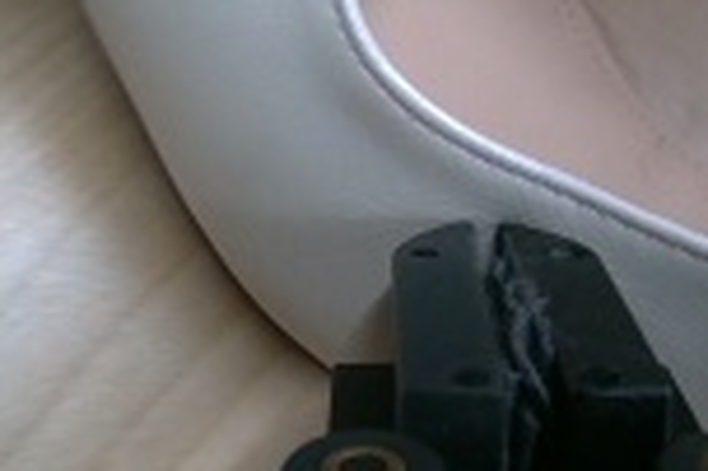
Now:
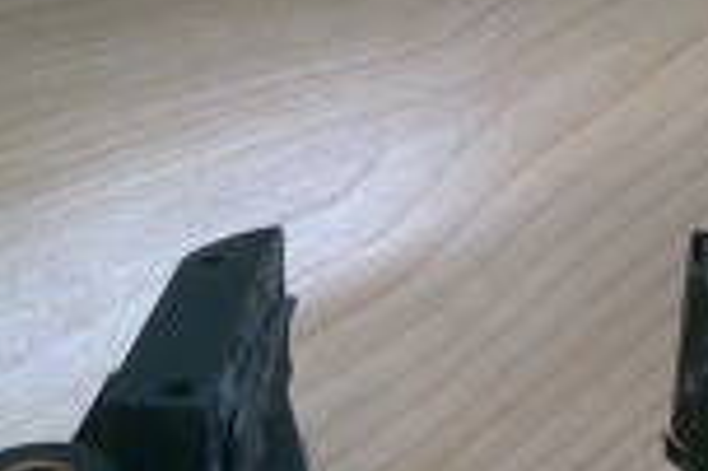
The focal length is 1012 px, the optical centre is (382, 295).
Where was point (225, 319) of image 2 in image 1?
on the gripper
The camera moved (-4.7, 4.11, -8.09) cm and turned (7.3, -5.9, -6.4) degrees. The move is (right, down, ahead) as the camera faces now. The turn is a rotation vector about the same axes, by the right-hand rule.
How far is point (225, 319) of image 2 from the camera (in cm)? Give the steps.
In image 1: it moves with the camera, so can't triangulate
Estimated depth ≈ 8.6 cm
